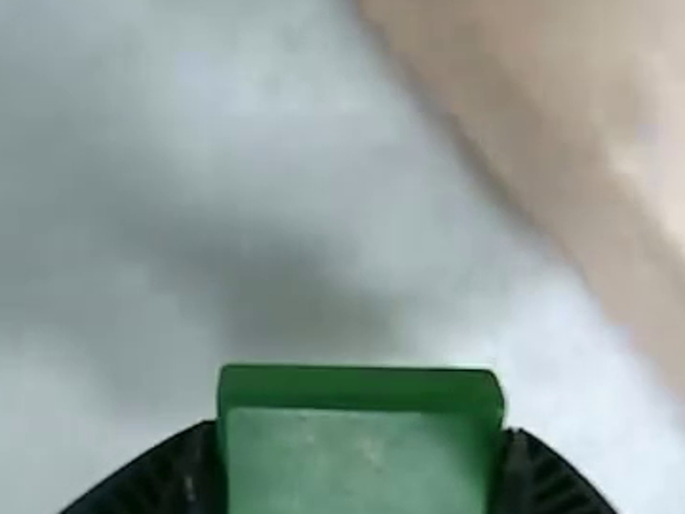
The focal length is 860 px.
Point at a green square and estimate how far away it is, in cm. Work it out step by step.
Location: (358, 482)
Endpoints: (222, 483), (501, 489)
Span in the image = sqrt((501 - 222)**2 + (489 - 483)**2) = 279 px
Real span ~ 3.9 cm
Distance from the camera = focal length * real span / span in the image = 860 * 3.9 / 279 = 12.0 cm
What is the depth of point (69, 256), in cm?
12.7
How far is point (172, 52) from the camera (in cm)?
11.1
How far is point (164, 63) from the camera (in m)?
0.112
